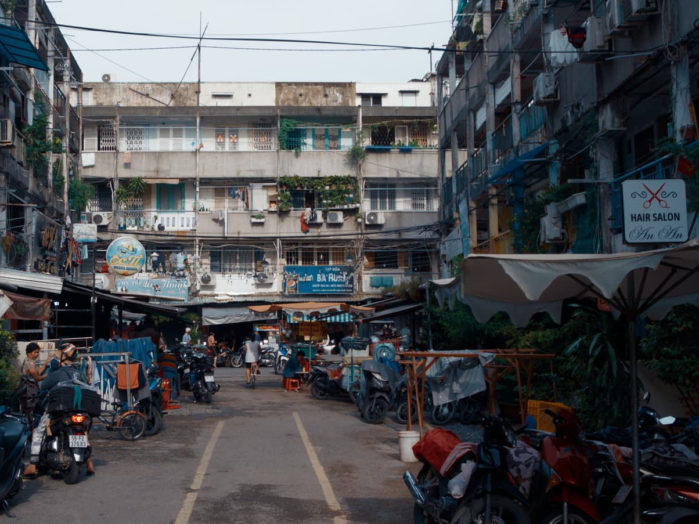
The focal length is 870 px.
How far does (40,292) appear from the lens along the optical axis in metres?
17.4

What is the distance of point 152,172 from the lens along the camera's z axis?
3646 centimetres

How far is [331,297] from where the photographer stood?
35.9 metres

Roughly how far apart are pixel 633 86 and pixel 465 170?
41.0 feet

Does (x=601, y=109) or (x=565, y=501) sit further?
(x=601, y=109)

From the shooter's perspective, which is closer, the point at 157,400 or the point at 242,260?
the point at 157,400

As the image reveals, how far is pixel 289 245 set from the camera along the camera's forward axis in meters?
37.7

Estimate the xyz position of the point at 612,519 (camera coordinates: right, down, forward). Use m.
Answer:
(1.95, 1.92, 6.87)

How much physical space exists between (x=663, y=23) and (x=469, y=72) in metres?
12.8

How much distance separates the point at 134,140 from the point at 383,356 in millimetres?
21437

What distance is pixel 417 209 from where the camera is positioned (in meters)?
38.2

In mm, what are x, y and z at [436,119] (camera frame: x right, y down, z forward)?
(3580, -5893, 36504)

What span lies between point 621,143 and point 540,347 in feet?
16.1

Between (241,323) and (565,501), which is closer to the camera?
(565,501)

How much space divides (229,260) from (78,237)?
31.7 feet

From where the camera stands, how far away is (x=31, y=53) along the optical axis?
19.5 m

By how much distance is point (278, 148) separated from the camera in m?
37.5

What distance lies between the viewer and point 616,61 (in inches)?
594

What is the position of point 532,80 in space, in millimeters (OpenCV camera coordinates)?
(4480, -4484, 21992)

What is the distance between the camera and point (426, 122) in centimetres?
3889

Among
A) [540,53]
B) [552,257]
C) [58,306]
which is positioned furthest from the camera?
[58,306]

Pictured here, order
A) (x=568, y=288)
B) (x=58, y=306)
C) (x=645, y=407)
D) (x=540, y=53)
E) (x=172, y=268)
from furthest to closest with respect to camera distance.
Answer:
(x=172, y=268)
(x=58, y=306)
(x=540, y=53)
(x=645, y=407)
(x=568, y=288)

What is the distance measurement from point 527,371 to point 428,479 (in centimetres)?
553
